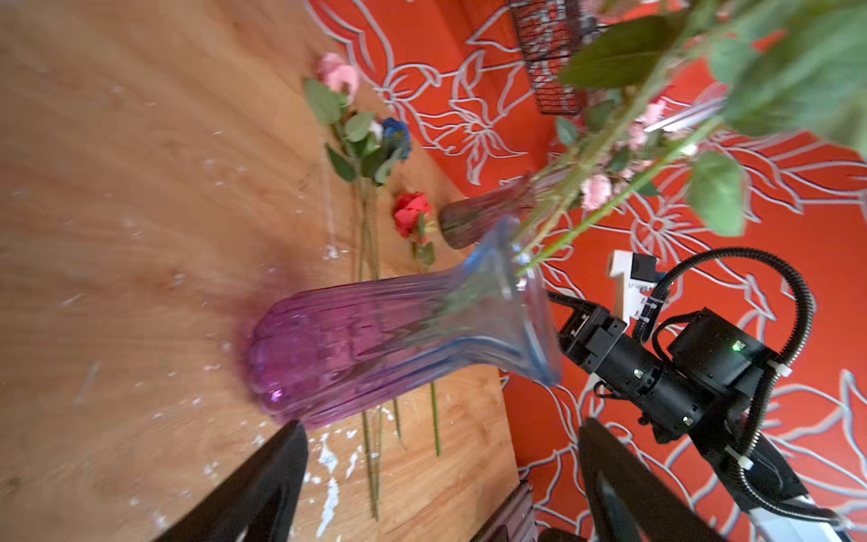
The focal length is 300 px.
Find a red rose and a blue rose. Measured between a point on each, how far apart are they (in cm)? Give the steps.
Red rose: pixel (411, 206), depth ≈ 50.1 cm
Blue rose: pixel (395, 132), depth ≈ 50.4 cm
Difference in the image plane ≈ 11.7 cm
Depth difference = 50.4 - 50.1 = 0.3 cm
Distance = √(difference in the image plane² + depth difference²) = √(11.7² + 0.3²) = 11.7 cm
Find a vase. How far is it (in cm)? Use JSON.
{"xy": [347, 345], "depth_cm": 20.8}
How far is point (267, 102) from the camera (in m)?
0.335
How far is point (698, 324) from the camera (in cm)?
31.8
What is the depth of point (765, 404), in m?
0.287
